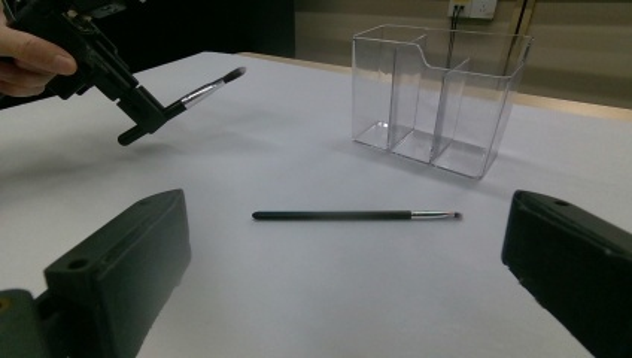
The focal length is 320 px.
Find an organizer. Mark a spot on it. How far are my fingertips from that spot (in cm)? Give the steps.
Where the fingertips would meet: pixel (340, 203), depth ≈ 11.2 cm
Organizer: pixel (437, 76), depth ≈ 24.1 cm
Forward = object depth − fingertip depth = 24.1 − 11.2 = 12.9 cm
Right of the fingertips ≈ 8.3 cm
Down from the fingertips ≈ -8.5 cm
Distance = √(forward² + right² + down²) = √(12.9² + 8.3² + (-8.5)²) = 17.5 cm
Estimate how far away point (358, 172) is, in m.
0.283
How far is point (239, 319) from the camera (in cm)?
17.4
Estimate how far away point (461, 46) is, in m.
0.276
